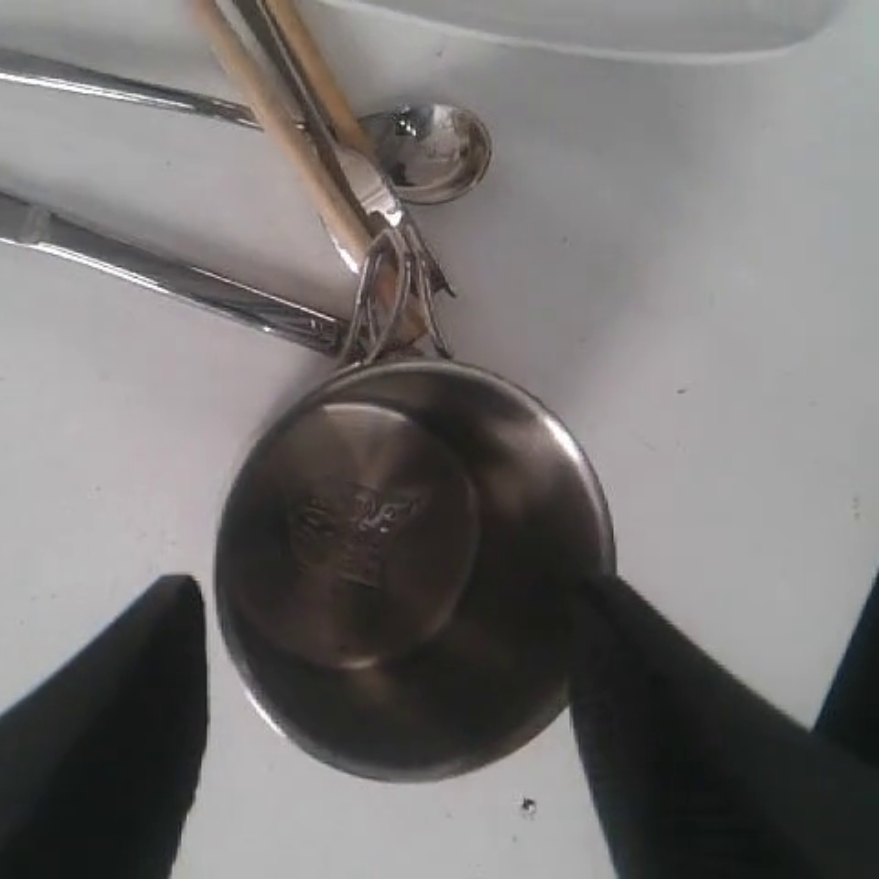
Do the fingers need to come up or go down in the wrist cam's view to aim at the spoon at pixel (431, 145)?
(A) up (B) down
A
Do the fingers need to come up or go down in the wrist cam's view to aim at the plate at pixel (607, 28)?
(A) up (B) down
A
Would you say the spoon at pixel (431, 145) is left or right of the gripper?
(A) left (B) right
B
What is the remaining forward travel for the fingers to reach the spoon at pixel (431, 145)?
(A) 0.158 meters (B) 0.098 meters
A
